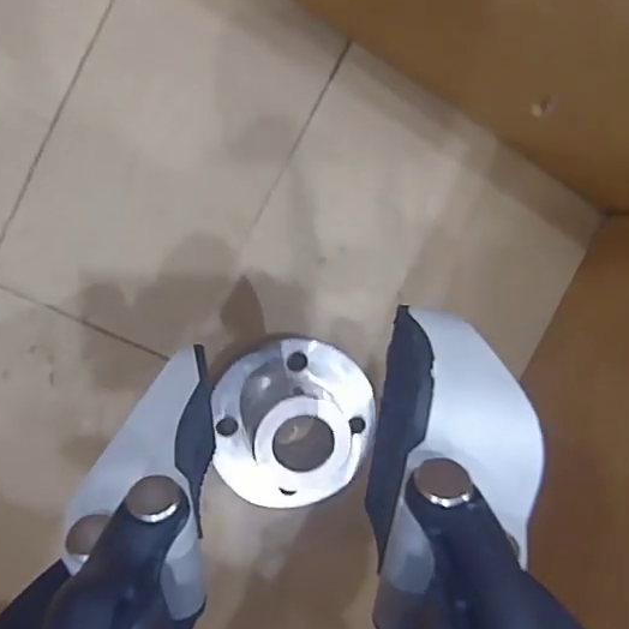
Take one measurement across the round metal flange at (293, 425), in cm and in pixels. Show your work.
Real span ≈ 5.4 cm
Endpoints: (293, 336), (293, 507)
Span in pixels = 507 - 336 = 171 px
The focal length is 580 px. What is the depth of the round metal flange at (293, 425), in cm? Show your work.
Distance from the camera = focal length · real span / span in pixels = 580 · 5.4 / 171 = 18.3 cm
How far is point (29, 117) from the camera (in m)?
0.152
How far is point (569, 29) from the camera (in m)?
0.115
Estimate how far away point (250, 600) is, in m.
0.202
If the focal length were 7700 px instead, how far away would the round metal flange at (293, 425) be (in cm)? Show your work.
Distance from the camera = focal length · real span / span in pixels = 7700 · 5.4 / 171 = 243.2 cm
